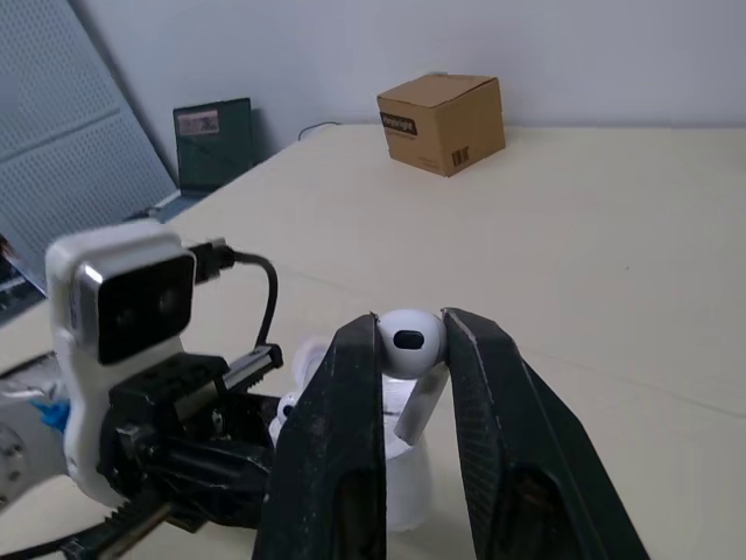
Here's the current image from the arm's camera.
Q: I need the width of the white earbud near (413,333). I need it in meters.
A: About 0.012 meters, judging by the image.
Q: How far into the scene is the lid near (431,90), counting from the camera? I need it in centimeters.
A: About 58.9 centimeters from the camera.
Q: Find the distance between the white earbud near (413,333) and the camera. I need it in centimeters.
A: Its depth is about 9.4 centimeters.
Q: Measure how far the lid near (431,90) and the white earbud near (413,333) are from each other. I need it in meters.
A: Around 0.564 meters.
